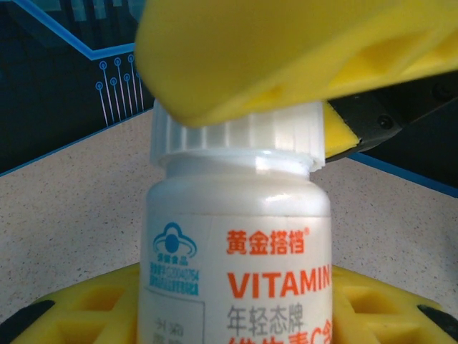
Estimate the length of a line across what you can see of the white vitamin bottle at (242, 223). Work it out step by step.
Actual size ~ 3.7 cm
Edge pixels: (144, 223), (330, 223)
Apparent size = 330 - 144 = 186 px
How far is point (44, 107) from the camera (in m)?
0.51
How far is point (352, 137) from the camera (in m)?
0.10
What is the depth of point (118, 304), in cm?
6.1
